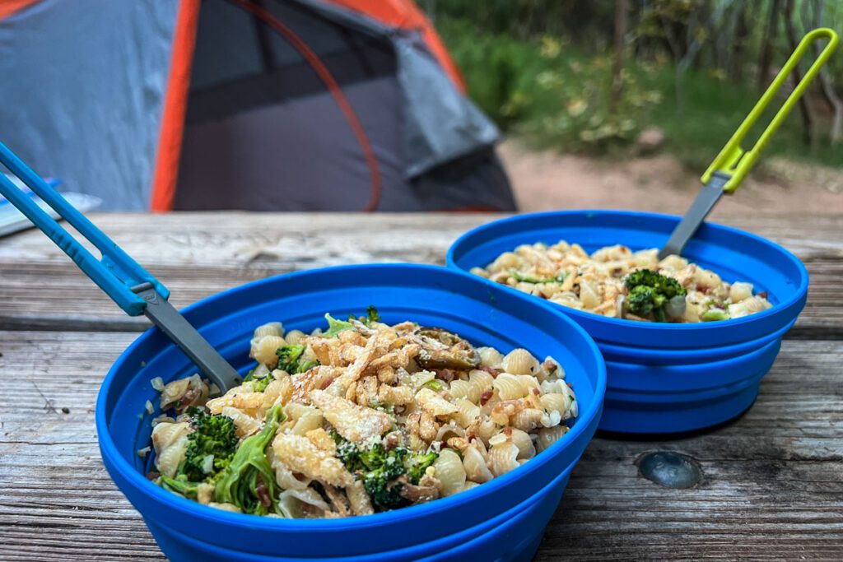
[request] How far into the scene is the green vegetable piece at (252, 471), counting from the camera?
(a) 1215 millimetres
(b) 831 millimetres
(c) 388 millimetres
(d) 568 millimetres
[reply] (c) 388 millimetres
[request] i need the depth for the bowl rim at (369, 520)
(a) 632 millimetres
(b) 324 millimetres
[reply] (b) 324 millimetres
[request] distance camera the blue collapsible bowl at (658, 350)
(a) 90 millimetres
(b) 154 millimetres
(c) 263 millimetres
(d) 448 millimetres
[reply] (d) 448 millimetres
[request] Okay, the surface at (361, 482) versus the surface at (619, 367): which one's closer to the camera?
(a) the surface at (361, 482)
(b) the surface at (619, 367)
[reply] (a) the surface at (361, 482)
